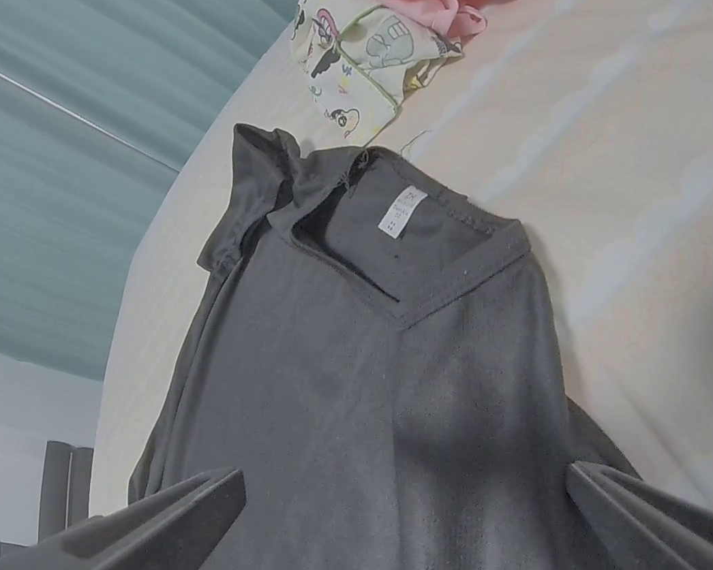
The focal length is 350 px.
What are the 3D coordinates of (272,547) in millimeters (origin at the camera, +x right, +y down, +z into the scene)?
(-53, 154, 177)

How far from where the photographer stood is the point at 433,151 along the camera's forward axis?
0.211 metres

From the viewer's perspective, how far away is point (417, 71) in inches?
9.54

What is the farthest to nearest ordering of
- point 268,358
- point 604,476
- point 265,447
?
point 268,358, point 265,447, point 604,476

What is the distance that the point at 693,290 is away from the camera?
8.7 centimetres

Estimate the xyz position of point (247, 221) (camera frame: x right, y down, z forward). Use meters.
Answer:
(-0.107, -0.062, 0.340)

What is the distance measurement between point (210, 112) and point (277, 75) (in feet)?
3.006

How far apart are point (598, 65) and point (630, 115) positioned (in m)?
0.045

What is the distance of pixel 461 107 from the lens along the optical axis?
209 millimetres

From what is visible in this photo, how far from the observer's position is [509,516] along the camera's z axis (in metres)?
0.097

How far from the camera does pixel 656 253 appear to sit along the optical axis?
0.332 feet

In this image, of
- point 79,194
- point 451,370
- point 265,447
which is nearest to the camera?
point 451,370

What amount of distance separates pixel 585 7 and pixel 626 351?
0.710 ft

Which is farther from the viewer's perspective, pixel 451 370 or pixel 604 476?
pixel 451 370

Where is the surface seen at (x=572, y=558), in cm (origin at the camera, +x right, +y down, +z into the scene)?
(6.4, 8.4, 7.8)

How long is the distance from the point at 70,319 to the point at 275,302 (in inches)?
88.43

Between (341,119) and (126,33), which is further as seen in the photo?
(126,33)

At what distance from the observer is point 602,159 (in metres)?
0.128

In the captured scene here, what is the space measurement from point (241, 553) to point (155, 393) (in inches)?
12.85

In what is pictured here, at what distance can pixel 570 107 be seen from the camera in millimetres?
149

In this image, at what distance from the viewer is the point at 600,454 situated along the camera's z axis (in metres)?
0.088

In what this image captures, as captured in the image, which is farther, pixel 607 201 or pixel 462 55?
pixel 462 55

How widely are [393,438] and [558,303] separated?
0.293ft
